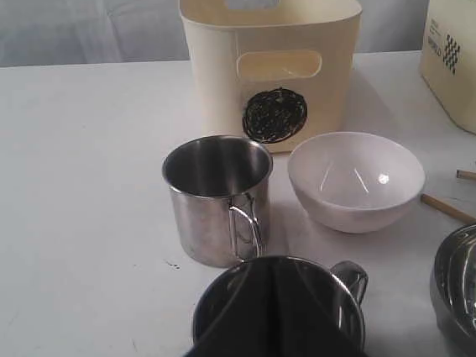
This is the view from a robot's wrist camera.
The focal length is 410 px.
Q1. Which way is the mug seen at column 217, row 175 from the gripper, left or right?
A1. left

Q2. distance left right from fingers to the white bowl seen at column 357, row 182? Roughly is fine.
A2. 9 cm right

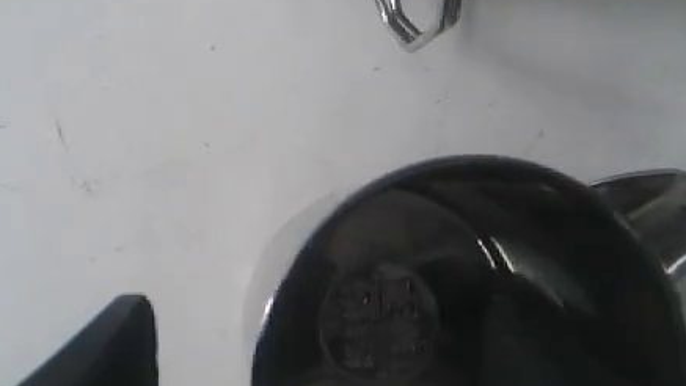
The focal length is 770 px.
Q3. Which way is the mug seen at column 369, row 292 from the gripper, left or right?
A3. right

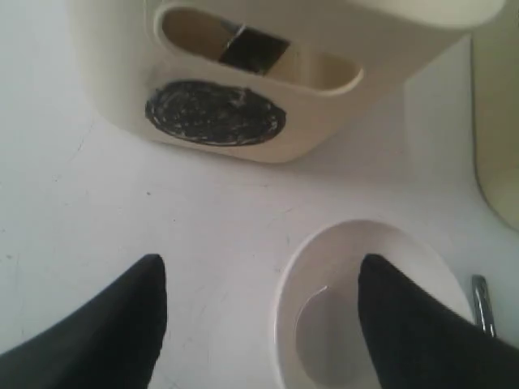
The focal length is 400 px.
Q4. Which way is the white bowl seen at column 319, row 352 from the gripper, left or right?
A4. right

